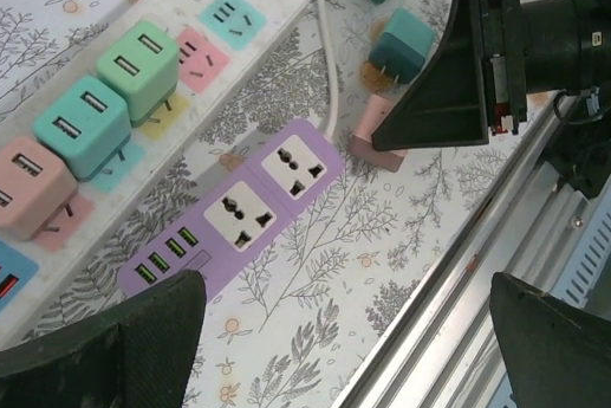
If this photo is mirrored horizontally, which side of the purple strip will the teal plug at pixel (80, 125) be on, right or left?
Right.

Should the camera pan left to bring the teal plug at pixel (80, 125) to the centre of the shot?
Yes.

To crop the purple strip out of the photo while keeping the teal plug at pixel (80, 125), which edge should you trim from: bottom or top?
Bottom.

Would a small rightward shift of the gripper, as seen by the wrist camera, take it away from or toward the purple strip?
Away from.

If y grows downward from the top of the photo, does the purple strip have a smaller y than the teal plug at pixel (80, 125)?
No.

